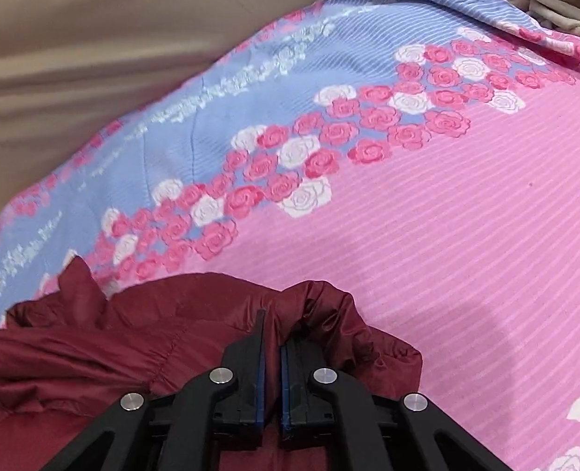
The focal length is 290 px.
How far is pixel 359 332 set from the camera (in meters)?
0.10

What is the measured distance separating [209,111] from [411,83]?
0.22m

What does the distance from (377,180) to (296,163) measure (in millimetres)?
67

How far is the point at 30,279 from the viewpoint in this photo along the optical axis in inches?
13.17

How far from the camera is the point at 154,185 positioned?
0.27 metres

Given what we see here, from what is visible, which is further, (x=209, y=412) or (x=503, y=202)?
(x=503, y=202)

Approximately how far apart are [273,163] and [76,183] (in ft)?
1.26

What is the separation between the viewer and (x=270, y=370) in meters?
0.09

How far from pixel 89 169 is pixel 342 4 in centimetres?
46.6

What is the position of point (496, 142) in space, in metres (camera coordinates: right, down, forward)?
(0.146, -0.067, 0.157)

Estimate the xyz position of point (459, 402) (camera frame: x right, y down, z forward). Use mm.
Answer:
(69, 66, 86)

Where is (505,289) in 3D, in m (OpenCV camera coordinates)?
(0.101, 0.024, 0.105)

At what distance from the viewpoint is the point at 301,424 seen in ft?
0.20

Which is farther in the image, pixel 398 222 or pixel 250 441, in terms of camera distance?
pixel 398 222

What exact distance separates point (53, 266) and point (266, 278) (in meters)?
0.35

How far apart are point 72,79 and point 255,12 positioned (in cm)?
30.1

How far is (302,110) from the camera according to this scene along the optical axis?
25.4cm

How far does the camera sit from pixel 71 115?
359 millimetres

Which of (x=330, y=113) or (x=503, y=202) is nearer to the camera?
(x=503, y=202)

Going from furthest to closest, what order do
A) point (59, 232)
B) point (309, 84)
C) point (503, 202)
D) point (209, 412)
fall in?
1. point (59, 232)
2. point (309, 84)
3. point (503, 202)
4. point (209, 412)

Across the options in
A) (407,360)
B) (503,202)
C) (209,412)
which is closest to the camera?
(209,412)

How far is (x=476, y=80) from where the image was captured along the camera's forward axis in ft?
0.63

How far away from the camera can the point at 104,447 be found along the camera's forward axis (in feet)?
0.14
